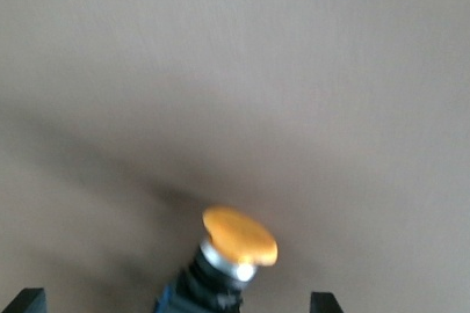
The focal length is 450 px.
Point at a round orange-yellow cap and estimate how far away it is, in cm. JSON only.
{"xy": [233, 256], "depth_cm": 20.6}
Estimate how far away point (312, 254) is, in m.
0.233
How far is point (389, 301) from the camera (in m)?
0.237
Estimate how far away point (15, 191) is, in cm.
22.7
